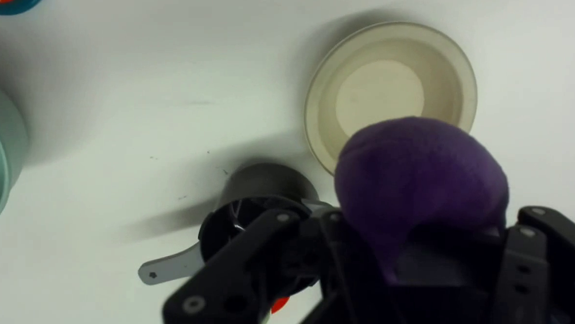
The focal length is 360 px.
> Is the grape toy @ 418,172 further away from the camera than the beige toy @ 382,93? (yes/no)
No
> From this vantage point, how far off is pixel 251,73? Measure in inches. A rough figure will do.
I'd estimate 13 inches.
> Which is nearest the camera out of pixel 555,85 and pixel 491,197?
Pixel 491,197 is closest.
